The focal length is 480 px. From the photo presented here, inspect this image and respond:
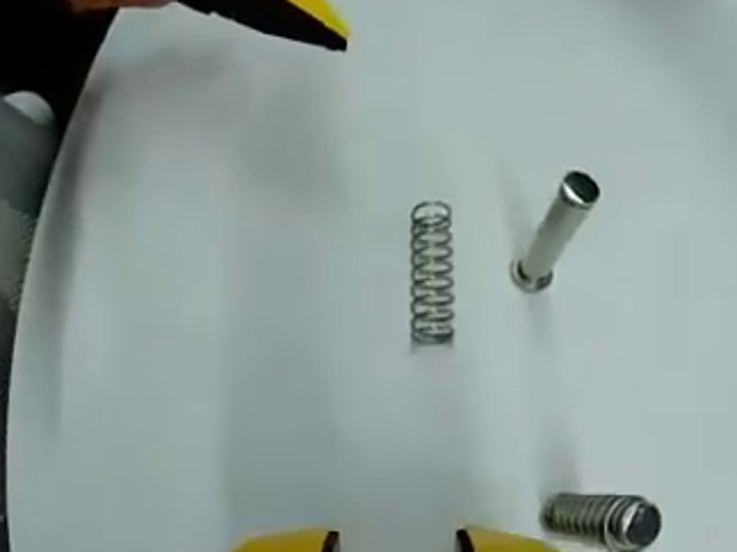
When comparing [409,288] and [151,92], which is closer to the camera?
[409,288]

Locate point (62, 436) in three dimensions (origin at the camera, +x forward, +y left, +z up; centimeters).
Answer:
(15.5, 12.2, -6.0)

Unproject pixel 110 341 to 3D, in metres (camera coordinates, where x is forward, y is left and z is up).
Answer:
(0.172, 0.103, -0.024)

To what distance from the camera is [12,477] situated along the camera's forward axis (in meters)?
0.149

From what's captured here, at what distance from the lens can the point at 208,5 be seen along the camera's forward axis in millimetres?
147

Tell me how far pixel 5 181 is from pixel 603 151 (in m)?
0.299

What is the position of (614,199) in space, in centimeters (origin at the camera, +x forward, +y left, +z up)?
(19.2, -10.8, 3.6)

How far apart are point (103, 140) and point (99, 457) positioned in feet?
0.532

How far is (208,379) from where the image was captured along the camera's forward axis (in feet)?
0.537

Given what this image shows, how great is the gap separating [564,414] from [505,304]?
0.148 feet

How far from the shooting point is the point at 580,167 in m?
0.200

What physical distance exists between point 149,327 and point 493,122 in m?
0.174

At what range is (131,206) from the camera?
0.201 metres

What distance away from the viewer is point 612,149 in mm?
205

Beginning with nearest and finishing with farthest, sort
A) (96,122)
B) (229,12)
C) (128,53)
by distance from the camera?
(229,12) → (96,122) → (128,53)

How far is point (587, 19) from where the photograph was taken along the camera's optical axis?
25.5 centimetres

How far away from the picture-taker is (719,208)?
0.190 meters

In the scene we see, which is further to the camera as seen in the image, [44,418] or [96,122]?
[96,122]

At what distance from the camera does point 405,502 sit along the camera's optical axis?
0.468 ft

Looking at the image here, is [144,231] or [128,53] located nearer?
[144,231]

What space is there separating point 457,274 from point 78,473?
16.4 centimetres

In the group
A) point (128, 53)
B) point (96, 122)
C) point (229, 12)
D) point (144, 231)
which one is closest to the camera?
point (229, 12)

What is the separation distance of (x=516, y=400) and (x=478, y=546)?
7.6cm
